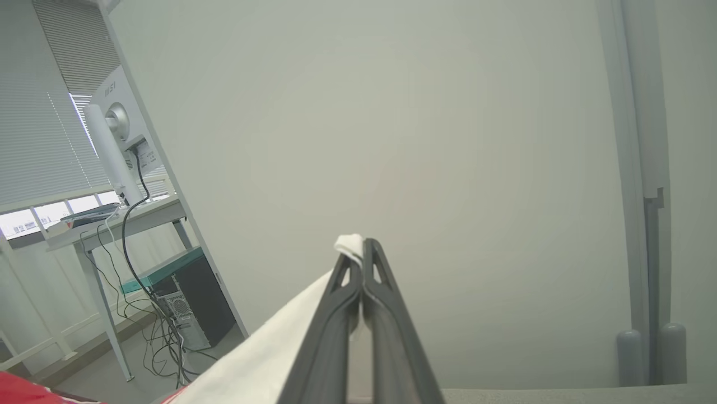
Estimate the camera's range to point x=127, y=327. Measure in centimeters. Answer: 144.4
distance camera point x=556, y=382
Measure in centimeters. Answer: 54.3
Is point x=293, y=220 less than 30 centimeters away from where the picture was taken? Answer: nope
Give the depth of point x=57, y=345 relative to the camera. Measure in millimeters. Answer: 1237
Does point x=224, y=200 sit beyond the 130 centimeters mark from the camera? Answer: nope
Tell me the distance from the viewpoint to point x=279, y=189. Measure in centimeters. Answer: 59.4
